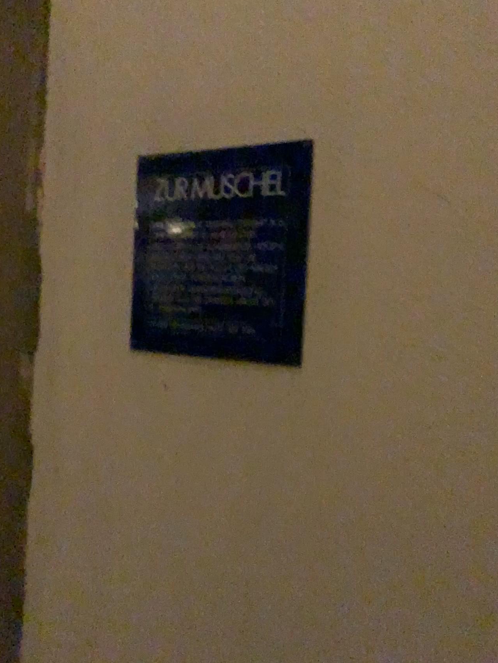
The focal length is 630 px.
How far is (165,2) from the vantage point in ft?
2.89

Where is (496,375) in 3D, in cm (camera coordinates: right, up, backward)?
(26, -5, -66)

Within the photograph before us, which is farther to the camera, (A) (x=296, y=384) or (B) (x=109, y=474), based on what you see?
(B) (x=109, y=474)

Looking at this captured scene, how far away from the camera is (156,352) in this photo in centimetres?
90

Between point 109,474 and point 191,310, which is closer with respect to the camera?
point 191,310

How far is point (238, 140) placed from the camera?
82 centimetres

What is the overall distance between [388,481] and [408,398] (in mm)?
98

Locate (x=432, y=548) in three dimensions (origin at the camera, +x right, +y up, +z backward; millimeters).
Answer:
(200, -237, -694)

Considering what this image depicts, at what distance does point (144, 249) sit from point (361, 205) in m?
0.33

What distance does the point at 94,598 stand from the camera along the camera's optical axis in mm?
958

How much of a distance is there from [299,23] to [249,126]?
0.45 feet

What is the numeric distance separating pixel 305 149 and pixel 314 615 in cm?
57

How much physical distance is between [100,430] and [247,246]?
1.21ft

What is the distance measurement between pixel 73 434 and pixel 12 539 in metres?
0.27

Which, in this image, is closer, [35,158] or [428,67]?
[428,67]

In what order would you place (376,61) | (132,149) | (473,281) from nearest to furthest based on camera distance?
1. (473,281)
2. (376,61)
3. (132,149)

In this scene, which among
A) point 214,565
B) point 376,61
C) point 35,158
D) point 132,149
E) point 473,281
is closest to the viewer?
point 473,281

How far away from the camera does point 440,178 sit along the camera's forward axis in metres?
0.69

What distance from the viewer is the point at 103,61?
3.10 feet

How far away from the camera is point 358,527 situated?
0.74 meters

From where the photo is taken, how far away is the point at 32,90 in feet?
3.47

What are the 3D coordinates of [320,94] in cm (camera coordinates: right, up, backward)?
(9, 29, -76)

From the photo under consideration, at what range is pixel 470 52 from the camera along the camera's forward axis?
2.20ft
